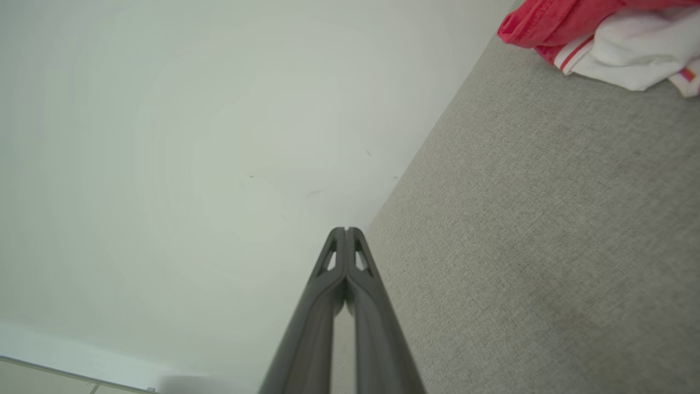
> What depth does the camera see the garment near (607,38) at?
About 13 centimetres.
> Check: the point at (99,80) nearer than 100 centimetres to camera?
Yep.
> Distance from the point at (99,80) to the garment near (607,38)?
About 63 centimetres.
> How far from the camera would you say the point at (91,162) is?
About 47 centimetres.
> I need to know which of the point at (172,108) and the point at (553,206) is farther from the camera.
The point at (172,108).
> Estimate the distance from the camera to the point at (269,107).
About 45 centimetres.
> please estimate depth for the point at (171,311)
About 64 centimetres.
